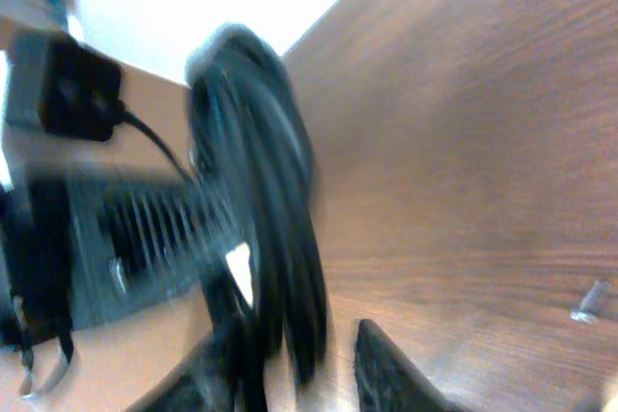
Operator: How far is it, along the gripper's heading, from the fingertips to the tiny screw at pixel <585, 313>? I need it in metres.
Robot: Roughly 0.079 meters ahead of the tips.
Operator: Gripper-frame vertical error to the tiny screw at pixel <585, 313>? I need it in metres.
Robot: Move the gripper 0.059 meters down.
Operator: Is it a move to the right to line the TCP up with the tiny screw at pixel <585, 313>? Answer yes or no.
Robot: yes
